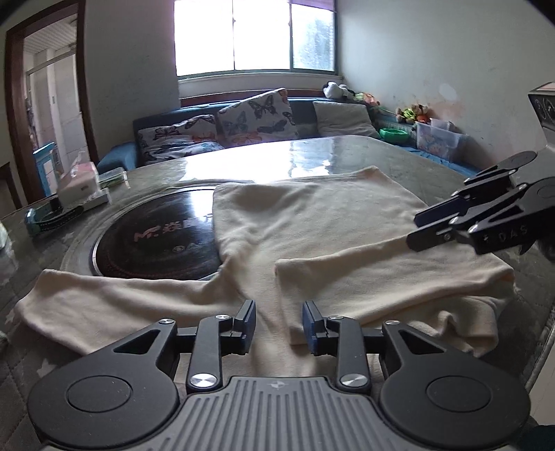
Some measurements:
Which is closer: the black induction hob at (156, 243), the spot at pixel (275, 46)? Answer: black induction hob at (156, 243)
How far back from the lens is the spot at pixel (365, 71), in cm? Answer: 242.4
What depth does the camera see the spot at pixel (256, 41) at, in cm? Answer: 228.3
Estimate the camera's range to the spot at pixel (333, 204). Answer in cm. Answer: 32.4
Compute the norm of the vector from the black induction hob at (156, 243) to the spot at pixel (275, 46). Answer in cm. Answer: 316.1
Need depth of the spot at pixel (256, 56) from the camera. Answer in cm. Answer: 239.8
